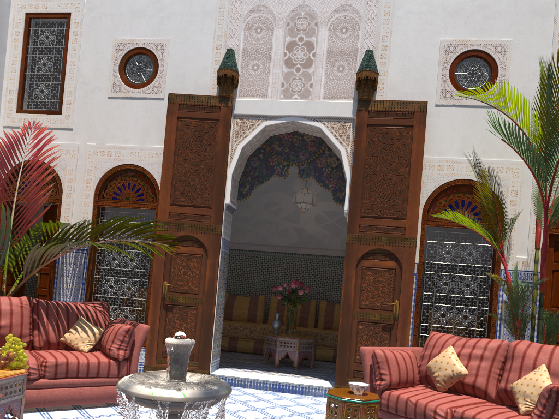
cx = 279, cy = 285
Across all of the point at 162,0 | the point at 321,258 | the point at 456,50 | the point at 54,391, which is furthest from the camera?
the point at 321,258

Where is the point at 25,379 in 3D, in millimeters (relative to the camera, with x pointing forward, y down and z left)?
(2520, 498, 1336)

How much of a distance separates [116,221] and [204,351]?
1329 millimetres

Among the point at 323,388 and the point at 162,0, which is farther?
the point at 162,0

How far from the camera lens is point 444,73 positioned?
399 centimetres

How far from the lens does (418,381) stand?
121 inches

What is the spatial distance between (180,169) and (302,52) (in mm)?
1471

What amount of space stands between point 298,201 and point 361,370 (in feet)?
7.58

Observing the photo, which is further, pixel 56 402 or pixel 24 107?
pixel 24 107

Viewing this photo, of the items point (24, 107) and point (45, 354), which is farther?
point (24, 107)

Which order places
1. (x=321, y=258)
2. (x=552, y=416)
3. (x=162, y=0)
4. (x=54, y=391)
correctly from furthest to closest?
(x=321, y=258)
(x=162, y=0)
(x=54, y=391)
(x=552, y=416)

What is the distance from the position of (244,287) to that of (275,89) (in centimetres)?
296

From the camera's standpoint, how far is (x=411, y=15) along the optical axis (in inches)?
159

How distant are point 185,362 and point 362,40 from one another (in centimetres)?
352

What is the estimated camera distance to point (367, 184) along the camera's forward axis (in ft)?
13.1

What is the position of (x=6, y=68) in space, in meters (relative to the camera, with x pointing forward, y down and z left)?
(4.59, -2.08, 2.62)

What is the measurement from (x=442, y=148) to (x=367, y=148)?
2.04 feet

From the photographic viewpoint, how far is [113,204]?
438 centimetres

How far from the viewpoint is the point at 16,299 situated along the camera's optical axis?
3269mm

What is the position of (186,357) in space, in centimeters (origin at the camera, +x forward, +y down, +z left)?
(173, 26, 33)

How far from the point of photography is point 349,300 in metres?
3.98

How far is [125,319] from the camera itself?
365 cm

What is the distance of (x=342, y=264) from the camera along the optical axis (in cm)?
635
